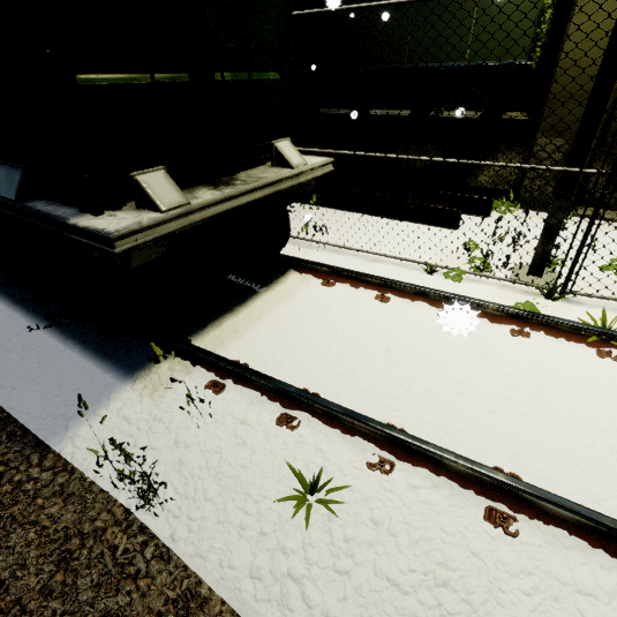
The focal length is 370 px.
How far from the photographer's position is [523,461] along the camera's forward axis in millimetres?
2560

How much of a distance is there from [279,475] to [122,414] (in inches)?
54.3

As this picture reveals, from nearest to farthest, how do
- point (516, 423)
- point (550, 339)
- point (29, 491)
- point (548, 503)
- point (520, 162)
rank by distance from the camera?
point (548, 503) < point (29, 491) < point (516, 423) < point (550, 339) < point (520, 162)

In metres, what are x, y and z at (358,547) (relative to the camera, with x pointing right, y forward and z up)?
(0.27, 2.13, -1.35)

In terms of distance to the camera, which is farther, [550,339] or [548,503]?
[550,339]

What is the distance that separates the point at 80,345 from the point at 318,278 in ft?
9.16

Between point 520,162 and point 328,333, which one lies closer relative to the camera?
point 328,333

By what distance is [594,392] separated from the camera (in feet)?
10.3

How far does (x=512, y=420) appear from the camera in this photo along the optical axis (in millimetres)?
2892

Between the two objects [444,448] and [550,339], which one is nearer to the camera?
[444,448]

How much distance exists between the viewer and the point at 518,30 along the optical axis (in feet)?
27.3

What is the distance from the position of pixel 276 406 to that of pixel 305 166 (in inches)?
98.9

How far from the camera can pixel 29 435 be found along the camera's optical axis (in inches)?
112

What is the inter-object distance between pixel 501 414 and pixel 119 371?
10.5 ft

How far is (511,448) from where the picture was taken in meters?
2.65

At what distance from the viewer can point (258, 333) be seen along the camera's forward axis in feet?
12.3

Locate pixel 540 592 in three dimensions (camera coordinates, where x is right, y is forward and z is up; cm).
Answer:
(116, 195, -143)

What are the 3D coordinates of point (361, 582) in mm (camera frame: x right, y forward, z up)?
(275, 1996, -1452)

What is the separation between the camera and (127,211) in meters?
2.65

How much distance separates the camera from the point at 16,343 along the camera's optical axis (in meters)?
3.66

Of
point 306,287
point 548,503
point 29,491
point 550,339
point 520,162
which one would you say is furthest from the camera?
point 520,162

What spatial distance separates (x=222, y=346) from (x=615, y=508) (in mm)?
3044

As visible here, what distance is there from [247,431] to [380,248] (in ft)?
13.7
